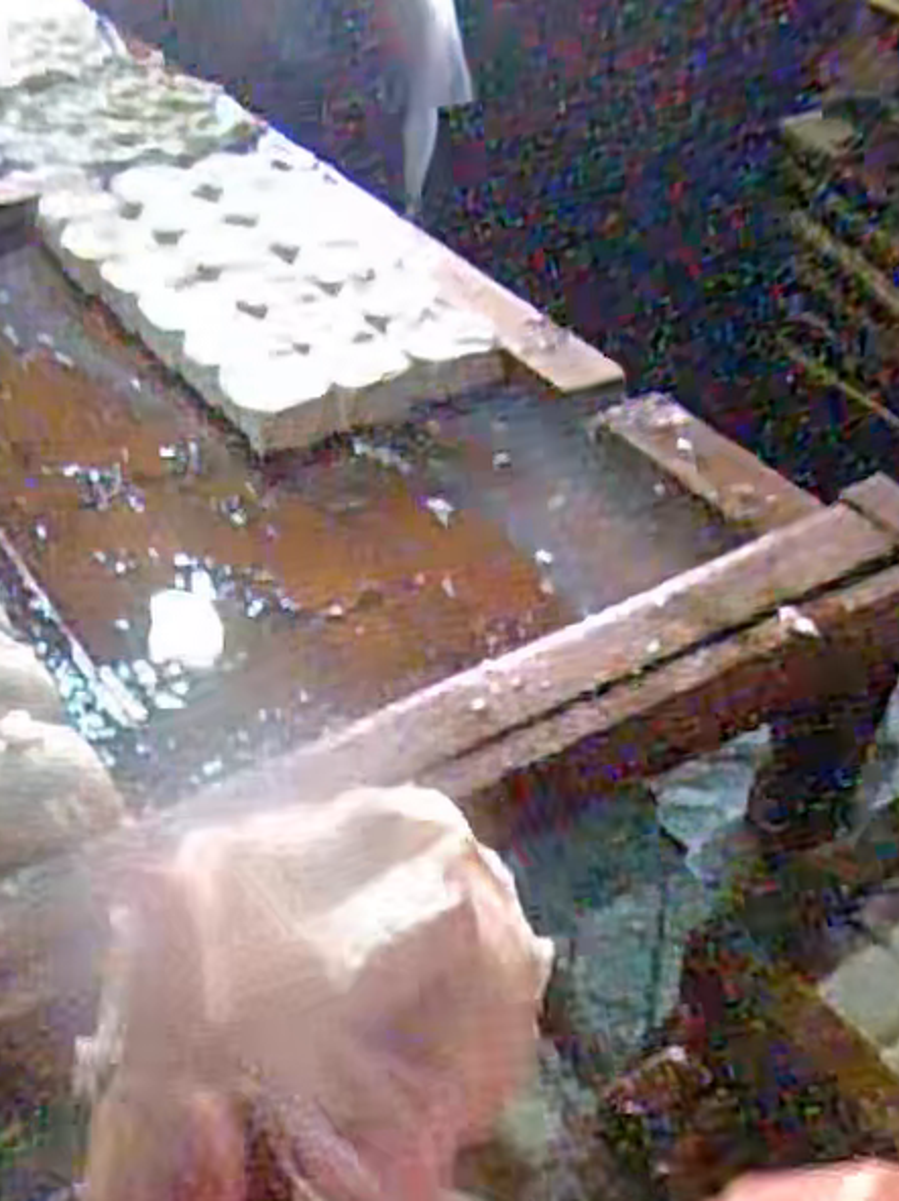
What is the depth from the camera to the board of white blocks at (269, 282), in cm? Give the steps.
Edge pixels: (39, 203), (501, 375)
Actual size across the line of sight: about 33.8 cm
Size in pixels = sqrt((501 - 39)^2 + (375 - 203)^2) = 493 px
Focal length: about 1350 px
Depth = focal length * actual size / size in pixels = 1350 * 33.8 / 493 = 92.6 cm
